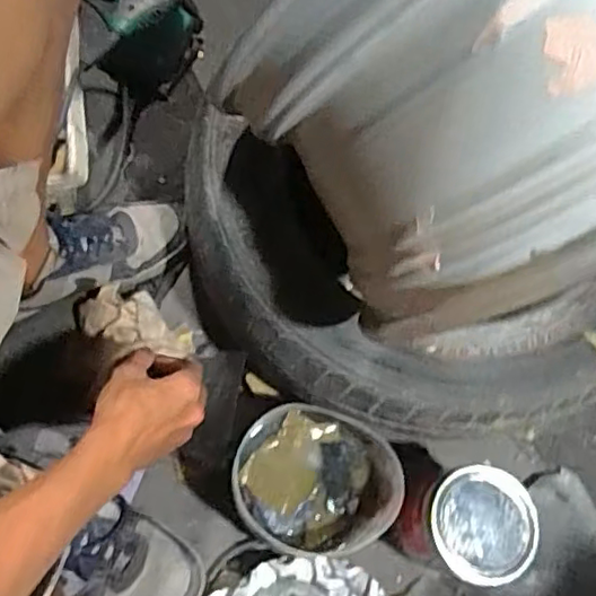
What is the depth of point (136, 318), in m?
0.748
